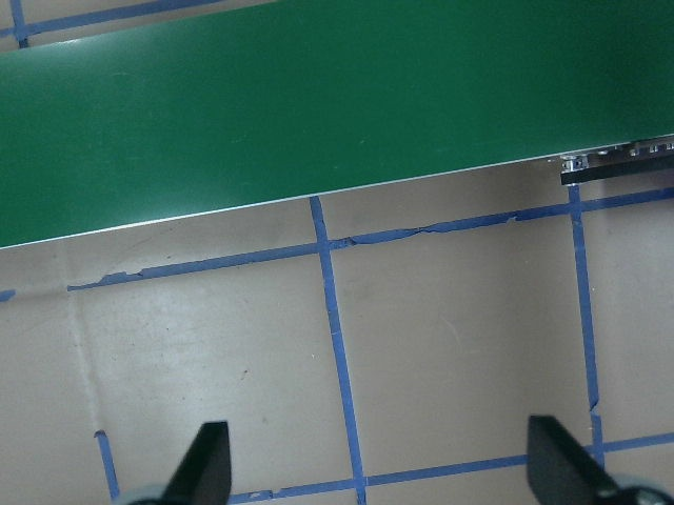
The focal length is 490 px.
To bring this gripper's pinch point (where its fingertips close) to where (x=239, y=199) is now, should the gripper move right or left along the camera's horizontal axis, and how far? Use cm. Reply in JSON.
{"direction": "left", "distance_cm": 9.0}

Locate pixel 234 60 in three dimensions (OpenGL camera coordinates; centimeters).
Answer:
(-8.1, 14.9, -37.9)

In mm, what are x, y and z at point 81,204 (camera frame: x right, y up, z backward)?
(-206, 38, -390)

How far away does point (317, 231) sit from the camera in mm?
463

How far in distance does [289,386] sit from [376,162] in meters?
0.239

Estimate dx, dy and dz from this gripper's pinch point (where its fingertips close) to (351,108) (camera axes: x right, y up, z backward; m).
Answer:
(-0.002, 0.169, -0.221)

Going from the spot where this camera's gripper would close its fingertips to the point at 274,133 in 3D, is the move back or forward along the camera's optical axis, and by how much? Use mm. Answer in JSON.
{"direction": "forward", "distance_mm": 223}

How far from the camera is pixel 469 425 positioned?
48.4 centimetres

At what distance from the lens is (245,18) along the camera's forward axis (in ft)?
1.230

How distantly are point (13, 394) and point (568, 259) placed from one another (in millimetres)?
559

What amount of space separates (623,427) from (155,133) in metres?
0.513

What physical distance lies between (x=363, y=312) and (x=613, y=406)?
26.3cm

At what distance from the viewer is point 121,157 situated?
38.7cm

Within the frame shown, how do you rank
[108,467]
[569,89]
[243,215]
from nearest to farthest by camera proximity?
[569,89], [243,215], [108,467]

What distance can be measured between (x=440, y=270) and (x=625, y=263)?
0.572ft

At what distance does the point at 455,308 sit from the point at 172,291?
0.273m

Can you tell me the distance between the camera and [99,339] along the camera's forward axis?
0.478 meters

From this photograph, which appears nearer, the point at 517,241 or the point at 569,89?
the point at 569,89

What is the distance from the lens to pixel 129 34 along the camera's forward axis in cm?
37.8

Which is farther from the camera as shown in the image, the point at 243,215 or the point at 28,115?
the point at 243,215

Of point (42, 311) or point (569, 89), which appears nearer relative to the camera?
point (569, 89)

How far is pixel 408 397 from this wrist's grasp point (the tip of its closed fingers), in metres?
0.337

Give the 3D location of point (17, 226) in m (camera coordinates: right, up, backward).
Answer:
(-0.259, 0.021, -0.393)

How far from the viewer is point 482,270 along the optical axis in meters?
0.466

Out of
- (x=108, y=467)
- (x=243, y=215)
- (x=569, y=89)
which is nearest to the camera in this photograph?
(x=569, y=89)

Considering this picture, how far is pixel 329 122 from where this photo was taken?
0.382 metres

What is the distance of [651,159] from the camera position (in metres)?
0.391
